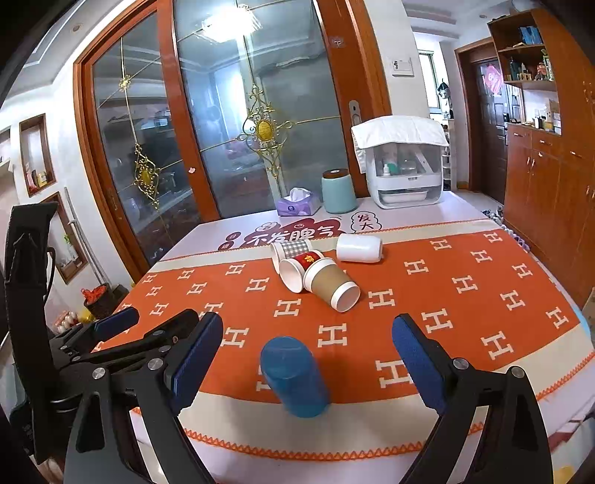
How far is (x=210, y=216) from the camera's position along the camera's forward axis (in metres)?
1.00

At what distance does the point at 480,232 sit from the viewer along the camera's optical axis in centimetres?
50.0

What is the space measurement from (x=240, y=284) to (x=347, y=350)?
0.31 meters

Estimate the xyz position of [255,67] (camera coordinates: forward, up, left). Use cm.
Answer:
(66.6, 75.4, 20.9)

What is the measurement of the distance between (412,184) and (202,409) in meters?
0.79

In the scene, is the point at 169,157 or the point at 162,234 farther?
the point at 162,234

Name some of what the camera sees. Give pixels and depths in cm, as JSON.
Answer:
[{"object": "orange cloth", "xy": [465, 298], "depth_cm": 34.4}, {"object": "blue plastic cup", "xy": [294, 376], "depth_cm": 19.8}, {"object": "teal canister", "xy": [338, 192], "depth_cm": 72.8}, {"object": "white appliance", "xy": [404, 164], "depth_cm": 65.7}, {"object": "tissue box", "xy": [298, 203], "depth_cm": 79.7}]

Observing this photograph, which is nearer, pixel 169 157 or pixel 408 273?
pixel 408 273

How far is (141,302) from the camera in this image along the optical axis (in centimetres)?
53.1

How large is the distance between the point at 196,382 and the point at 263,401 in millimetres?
246

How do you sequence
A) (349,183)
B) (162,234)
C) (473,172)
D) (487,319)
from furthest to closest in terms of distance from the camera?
1. (473,172)
2. (162,234)
3. (349,183)
4. (487,319)

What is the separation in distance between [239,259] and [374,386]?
1.613 ft

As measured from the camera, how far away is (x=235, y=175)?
2.997 ft

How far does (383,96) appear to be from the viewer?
0.66 m

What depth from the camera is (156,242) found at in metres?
1.20

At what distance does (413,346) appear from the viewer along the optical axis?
0.295 ft

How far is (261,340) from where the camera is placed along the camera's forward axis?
37.0 centimetres

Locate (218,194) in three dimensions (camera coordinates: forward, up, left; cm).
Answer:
(96.2, 28.0, 40.6)
